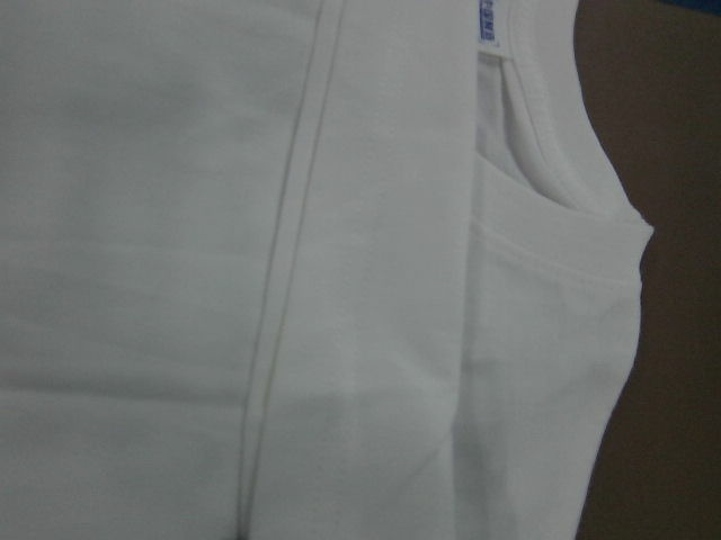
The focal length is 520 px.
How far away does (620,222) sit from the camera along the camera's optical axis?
0.620 feet

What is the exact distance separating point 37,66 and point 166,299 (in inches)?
3.03

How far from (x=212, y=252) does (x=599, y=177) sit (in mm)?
139

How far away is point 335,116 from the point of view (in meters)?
0.170

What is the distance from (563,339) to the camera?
0.573 ft

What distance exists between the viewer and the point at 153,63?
0.516 ft

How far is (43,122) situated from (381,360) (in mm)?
119

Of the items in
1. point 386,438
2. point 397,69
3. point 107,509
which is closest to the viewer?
point 107,509

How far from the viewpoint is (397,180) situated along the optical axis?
6.74 inches

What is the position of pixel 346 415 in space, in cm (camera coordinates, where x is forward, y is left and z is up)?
(15.2, 0.5, -4.3)

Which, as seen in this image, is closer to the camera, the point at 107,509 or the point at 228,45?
the point at 107,509

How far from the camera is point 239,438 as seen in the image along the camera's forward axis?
0.144 meters

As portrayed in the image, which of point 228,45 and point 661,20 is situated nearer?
point 228,45

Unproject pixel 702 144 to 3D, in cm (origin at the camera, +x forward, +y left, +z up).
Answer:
(21.3, -14.0, 5.1)

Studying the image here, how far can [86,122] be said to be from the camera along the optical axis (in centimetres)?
14.9

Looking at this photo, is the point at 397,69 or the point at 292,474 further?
the point at 397,69

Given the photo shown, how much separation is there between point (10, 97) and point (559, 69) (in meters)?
0.182

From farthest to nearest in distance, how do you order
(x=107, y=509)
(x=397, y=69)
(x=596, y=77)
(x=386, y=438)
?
1. (x=596, y=77)
2. (x=397, y=69)
3. (x=386, y=438)
4. (x=107, y=509)

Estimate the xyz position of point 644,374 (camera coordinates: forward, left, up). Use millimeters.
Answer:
(184, -100, -37)

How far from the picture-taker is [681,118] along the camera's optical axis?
0.699 feet

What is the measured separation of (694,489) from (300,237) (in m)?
0.161

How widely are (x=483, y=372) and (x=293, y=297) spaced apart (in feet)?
0.213

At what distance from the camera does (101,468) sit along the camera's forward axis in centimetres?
13.4
